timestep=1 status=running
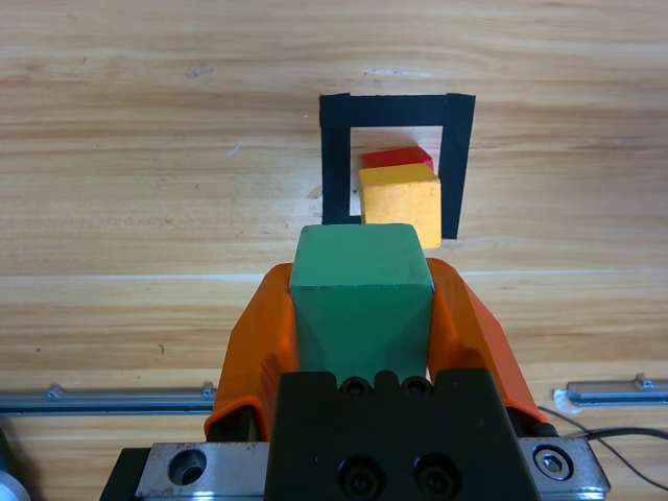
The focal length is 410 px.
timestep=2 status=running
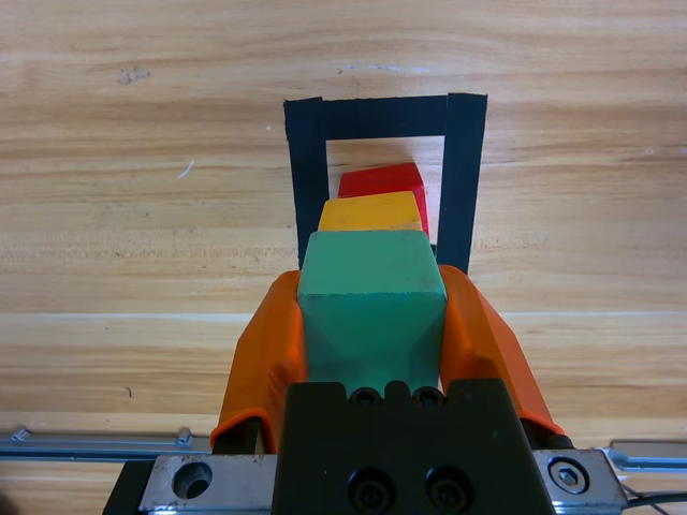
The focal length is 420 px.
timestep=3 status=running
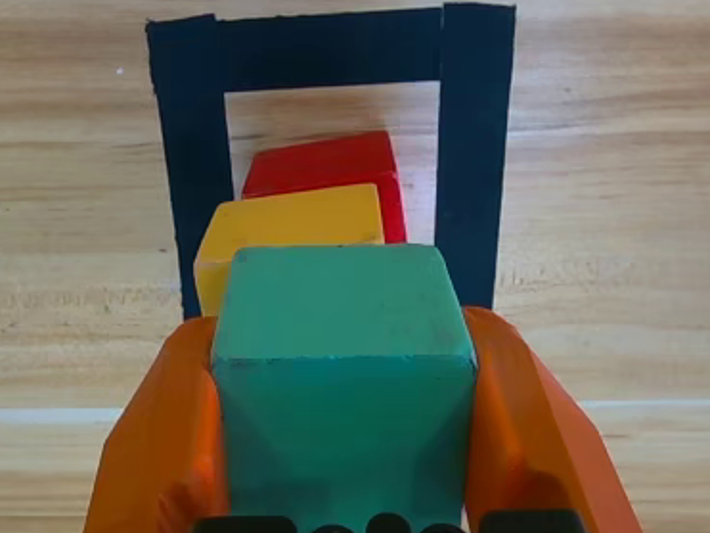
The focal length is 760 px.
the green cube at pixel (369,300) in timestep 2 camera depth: 11.3 centimeters
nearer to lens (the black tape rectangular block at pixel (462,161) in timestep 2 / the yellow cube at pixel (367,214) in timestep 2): the yellow cube
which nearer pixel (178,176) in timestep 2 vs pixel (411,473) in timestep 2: pixel (411,473) in timestep 2
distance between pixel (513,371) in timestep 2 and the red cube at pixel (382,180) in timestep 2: 13.8 centimeters
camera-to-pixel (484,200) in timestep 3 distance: 23.5 centimeters
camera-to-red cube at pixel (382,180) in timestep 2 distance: 21.2 centimeters
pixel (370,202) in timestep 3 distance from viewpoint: 17.7 centimeters
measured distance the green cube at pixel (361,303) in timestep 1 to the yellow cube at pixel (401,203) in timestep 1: 11.2 centimeters
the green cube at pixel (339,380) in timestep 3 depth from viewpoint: 11.3 centimeters
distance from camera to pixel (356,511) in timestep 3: 12.4 centimeters
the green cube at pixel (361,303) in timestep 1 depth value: 11.4 centimeters
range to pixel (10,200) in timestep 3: 23.0 centimeters
